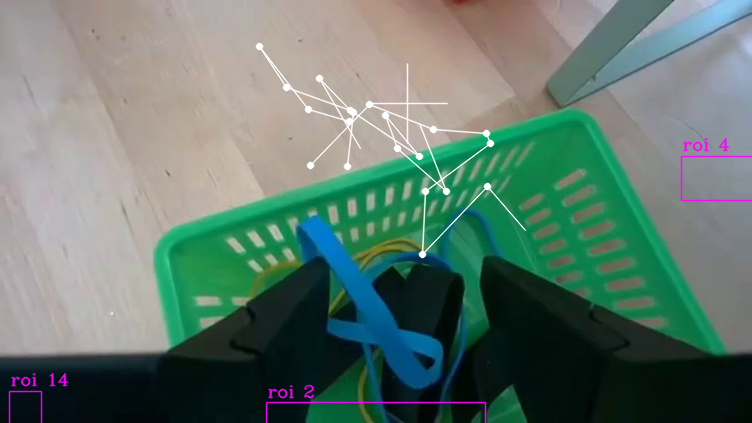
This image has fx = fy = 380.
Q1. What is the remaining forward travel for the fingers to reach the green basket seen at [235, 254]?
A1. about 2.6 cm

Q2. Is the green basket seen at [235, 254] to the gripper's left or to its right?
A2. left

